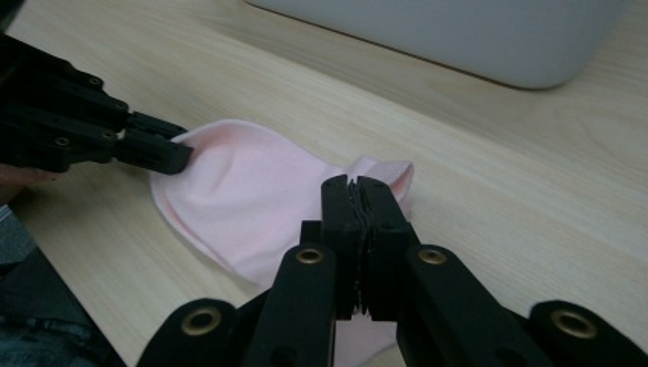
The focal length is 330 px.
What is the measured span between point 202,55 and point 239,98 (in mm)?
70

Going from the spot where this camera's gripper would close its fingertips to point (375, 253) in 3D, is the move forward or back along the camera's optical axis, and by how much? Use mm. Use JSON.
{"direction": "back", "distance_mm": 38}

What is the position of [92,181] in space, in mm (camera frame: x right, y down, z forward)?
(-168, -1, 239)

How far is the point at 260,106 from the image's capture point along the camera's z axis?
245 millimetres

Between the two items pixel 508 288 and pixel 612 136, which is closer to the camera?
pixel 508 288

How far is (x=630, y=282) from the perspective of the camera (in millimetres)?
150

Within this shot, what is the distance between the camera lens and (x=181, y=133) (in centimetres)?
21.6

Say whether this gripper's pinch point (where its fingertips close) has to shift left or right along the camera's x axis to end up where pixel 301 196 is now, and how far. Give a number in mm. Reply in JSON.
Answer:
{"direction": "left", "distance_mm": 21}

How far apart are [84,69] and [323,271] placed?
355 mm

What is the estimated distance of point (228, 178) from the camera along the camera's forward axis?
20.9 centimetres

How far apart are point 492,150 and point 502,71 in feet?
0.171

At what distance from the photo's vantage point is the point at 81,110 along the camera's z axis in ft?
0.641

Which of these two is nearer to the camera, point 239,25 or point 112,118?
point 112,118

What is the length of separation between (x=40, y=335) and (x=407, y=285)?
30.7cm

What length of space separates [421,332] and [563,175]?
0.162 m

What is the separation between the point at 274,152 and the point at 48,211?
170 millimetres

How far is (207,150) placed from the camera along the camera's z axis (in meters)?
0.217

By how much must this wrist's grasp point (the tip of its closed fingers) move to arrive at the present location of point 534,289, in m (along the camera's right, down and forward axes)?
(0.090, 0.044, 0.043)

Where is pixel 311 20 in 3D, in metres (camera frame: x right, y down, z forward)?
(-0.010, -0.133, 0.271)

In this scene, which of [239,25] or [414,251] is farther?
[239,25]

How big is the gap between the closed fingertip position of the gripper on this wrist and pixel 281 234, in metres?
0.082

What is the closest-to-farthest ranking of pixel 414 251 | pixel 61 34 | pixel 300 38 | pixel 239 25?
pixel 414 251, pixel 300 38, pixel 239 25, pixel 61 34

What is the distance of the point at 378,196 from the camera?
0.089 m

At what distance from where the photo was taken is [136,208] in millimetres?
220

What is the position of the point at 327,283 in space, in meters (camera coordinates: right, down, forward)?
(0.001, 0.018, 0.061)

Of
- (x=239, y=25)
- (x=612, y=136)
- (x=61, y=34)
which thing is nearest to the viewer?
(x=612, y=136)

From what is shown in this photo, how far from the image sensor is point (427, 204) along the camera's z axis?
0.605 ft
